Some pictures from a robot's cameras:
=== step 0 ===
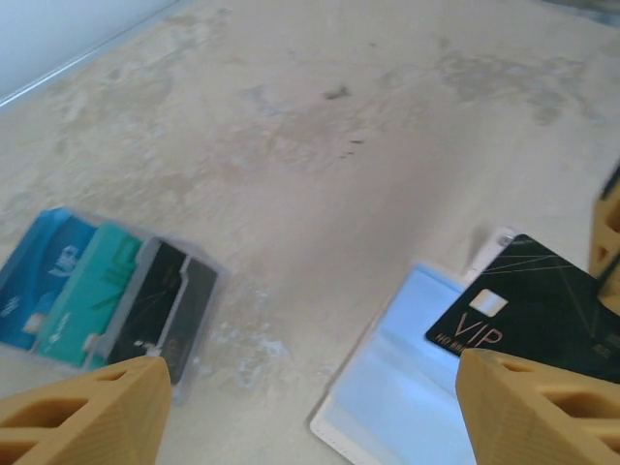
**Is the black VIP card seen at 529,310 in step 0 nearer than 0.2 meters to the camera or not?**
Yes.

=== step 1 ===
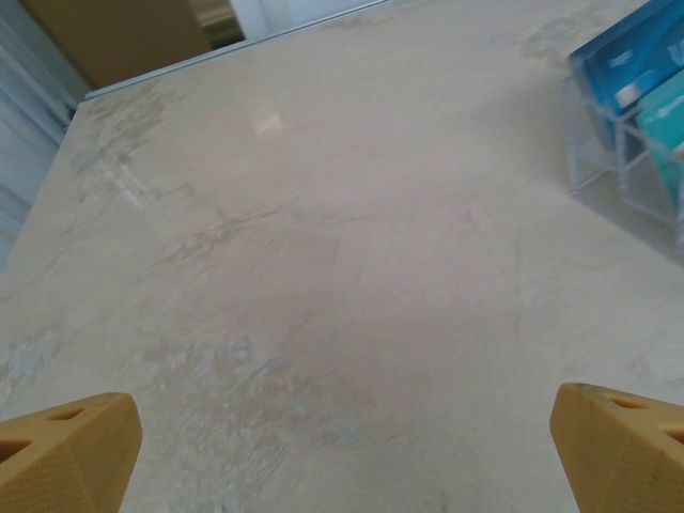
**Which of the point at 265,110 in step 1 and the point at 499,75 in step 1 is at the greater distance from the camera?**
The point at 265,110 in step 1.

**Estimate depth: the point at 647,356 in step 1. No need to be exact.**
Approximately 0.18 meters.

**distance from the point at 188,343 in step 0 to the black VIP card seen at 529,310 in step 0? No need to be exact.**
Approximately 0.22 meters.

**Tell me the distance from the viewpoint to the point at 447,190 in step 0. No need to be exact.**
Approximately 0.35 meters.

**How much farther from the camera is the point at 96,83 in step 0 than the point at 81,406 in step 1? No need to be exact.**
0.35 meters.

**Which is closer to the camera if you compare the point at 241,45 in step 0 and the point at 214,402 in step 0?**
The point at 214,402 in step 0.

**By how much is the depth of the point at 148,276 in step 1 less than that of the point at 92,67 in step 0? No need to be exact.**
0.16 meters.

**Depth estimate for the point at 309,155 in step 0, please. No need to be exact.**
Approximately 0.38 meters.

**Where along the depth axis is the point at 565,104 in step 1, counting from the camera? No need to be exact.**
Approximately 0.28 meters.

